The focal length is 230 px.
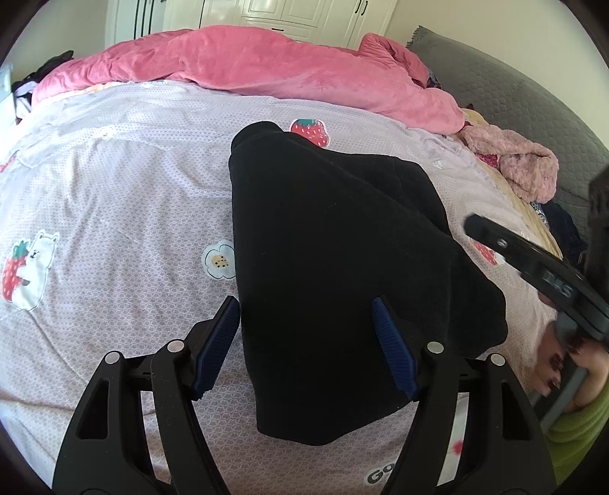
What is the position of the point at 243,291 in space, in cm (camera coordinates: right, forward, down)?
(-3.3, 12.3, 2.6)

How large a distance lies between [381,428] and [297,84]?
19.36 inches

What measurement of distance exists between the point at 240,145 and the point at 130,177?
13.1 cm

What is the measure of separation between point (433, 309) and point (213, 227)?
0.602 feet

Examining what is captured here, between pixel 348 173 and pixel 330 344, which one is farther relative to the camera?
pixel 348 173

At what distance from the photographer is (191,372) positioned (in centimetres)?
6.2

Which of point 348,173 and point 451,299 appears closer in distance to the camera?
point 451,299

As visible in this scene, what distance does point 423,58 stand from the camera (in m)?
1.241

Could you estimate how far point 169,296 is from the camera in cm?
14.9

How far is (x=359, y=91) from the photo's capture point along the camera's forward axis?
1.283 ft

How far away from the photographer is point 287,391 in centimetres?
9.7

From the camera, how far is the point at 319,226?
13.8 centimetres

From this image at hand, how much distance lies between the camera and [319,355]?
0.104m

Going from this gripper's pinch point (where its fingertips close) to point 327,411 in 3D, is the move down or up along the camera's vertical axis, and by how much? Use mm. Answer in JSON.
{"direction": "down", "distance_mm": 47}

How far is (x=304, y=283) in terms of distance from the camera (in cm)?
12.0

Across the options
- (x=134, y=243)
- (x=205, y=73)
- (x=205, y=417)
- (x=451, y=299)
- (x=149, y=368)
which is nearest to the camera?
(x=149, y=368)

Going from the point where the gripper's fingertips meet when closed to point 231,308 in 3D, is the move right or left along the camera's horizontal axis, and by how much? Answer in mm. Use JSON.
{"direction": "left", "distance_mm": 34}

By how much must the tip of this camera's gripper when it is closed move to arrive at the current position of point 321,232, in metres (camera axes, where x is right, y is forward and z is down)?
(0.010, 0.006, -0.041)

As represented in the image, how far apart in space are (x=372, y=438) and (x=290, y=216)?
15.9cm

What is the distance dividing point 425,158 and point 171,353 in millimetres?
488

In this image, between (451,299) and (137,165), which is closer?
(451,299)

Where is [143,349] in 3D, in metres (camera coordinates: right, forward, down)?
(-0.107, 0.117, 0.071)

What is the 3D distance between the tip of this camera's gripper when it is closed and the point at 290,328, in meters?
0.023

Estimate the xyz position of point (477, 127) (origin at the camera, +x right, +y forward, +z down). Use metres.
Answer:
(0.704, 0.673, -0.468)

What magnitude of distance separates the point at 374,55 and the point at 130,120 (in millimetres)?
1077

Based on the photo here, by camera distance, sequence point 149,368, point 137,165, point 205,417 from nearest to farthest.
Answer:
point 149,368, point 205,417, point 137,165

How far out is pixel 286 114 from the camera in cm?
34.1
